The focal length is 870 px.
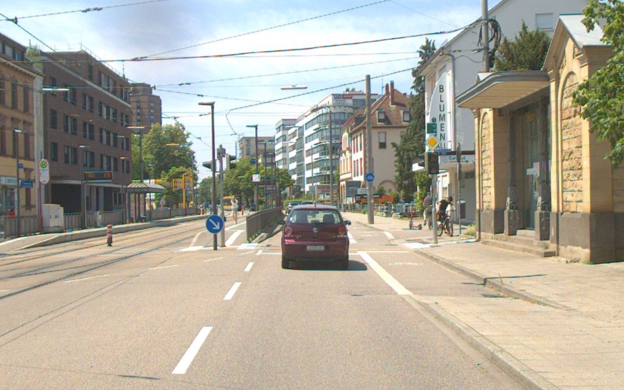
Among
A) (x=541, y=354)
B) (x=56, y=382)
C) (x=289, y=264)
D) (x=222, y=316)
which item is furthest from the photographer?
(x=289, y=264)

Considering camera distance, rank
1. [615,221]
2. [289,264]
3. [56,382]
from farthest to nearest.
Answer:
[289,264], [615,221], [56,382]

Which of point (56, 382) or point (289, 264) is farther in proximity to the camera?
point (289, 264)

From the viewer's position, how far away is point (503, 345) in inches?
341

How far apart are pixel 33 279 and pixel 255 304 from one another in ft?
25.0

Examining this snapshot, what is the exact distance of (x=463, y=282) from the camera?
1669 centimetres

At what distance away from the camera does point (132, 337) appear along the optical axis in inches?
383

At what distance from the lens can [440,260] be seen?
74.9 ft

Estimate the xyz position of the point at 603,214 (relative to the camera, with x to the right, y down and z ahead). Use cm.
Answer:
(627, 41, 1872)

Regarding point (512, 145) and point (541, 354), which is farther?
point (512, 145)

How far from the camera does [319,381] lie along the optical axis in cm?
736

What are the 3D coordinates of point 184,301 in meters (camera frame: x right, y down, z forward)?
(-1.94, 1.54, 13.12)

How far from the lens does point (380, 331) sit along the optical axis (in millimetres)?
10132

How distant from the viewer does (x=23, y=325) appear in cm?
1101

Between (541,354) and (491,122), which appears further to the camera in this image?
(491,122)

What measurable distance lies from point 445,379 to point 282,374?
1.41m

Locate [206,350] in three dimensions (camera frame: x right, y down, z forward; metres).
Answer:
(-1.06, 1.50, 8.73)

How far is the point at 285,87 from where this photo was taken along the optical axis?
56496 millimetres

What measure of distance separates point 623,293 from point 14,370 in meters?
8.98

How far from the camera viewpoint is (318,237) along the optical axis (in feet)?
65.0

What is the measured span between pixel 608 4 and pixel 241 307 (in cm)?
735

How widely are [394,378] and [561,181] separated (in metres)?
14.8

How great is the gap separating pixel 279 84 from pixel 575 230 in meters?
38.1
